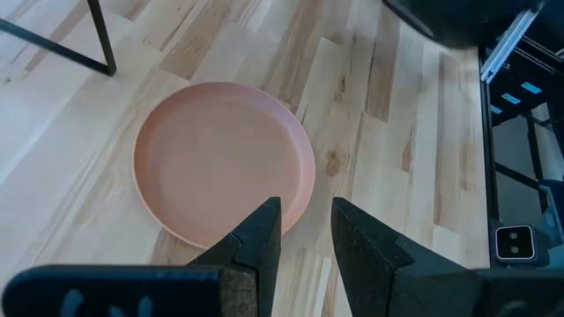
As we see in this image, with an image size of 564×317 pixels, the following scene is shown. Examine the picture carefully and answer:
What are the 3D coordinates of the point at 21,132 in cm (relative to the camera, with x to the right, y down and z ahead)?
(-24.1, -2.6, 26.0)

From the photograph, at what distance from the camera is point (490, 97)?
21.05 inches

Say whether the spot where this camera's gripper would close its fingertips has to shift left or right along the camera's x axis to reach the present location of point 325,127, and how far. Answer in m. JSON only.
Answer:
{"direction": "right", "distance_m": 0.045}

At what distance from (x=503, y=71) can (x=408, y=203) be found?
0.491m

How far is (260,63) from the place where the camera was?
381 millimetres

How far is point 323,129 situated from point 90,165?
0.864 feet

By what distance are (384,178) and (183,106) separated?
0.873 feet

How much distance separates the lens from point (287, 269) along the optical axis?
0.294 meters

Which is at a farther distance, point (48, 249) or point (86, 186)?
point (86, 186)

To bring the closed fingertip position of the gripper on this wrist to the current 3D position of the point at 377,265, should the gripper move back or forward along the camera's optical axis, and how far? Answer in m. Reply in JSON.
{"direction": "back", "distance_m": 0.042}

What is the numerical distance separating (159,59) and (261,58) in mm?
128

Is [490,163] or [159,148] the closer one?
[159,148]

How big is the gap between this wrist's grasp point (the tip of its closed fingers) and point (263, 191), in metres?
0.210

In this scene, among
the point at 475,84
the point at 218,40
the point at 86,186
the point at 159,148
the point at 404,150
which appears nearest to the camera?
the point at 86,186

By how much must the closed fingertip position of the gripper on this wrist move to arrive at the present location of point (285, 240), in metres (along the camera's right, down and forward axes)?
(-0.008, 0.066, 0.195)

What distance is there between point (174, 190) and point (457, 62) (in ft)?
1.813

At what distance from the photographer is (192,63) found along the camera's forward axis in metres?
0.346

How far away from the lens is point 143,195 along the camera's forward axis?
260 mm

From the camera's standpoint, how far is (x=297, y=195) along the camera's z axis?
12.94 inches

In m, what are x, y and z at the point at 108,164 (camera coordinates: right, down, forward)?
(-0.170, 0.003, 0.274)

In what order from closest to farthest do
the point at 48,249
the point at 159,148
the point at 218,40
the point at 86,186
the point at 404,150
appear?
the point at 48,249
the point at 86,186
the point at 159,148
the point at 218,40
the point at 404,150

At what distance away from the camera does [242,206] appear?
30.2 cm

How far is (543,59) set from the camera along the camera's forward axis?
2.021 feet

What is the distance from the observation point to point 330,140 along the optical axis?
372 mm

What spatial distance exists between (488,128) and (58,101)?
62.0cm

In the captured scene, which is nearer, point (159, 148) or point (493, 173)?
point (159, 148)

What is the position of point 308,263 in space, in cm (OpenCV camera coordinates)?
(2.7, 10.9, 30.3)
